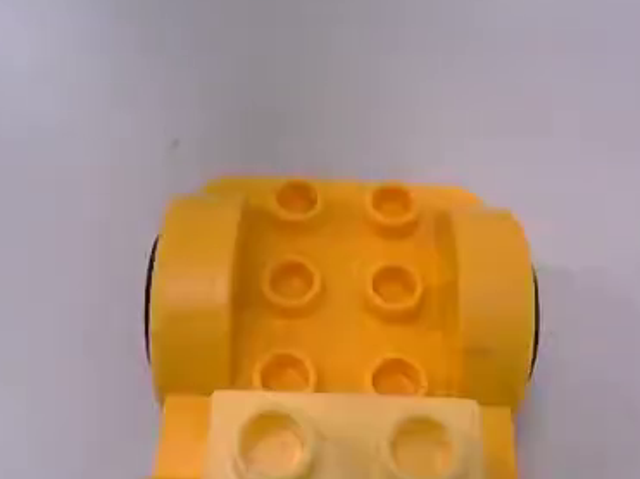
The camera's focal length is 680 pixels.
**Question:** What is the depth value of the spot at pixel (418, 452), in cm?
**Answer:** 7.5 centimeters

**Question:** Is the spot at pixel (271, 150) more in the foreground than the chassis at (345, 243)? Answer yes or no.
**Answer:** no

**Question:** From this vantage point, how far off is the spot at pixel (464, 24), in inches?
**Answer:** 6.8 inches

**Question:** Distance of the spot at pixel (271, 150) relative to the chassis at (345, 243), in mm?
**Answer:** 60 millimeters

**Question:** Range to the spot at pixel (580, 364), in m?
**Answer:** 0.119 meters

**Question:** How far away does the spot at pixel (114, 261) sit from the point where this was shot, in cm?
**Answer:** 14.4 centimeters

